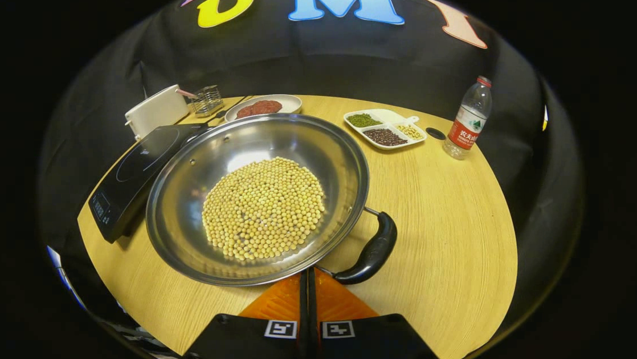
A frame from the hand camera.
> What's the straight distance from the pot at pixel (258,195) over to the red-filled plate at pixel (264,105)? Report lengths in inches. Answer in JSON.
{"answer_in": 11.9}
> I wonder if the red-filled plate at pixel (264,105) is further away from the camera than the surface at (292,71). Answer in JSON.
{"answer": false}
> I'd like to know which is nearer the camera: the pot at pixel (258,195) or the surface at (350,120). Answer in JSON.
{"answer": "pot at pixel (258,195)"}
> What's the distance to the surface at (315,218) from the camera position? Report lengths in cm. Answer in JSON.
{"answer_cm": 19.8}
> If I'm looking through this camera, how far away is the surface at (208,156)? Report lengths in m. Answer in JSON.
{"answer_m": 0.236}
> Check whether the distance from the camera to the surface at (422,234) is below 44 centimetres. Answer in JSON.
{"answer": true}
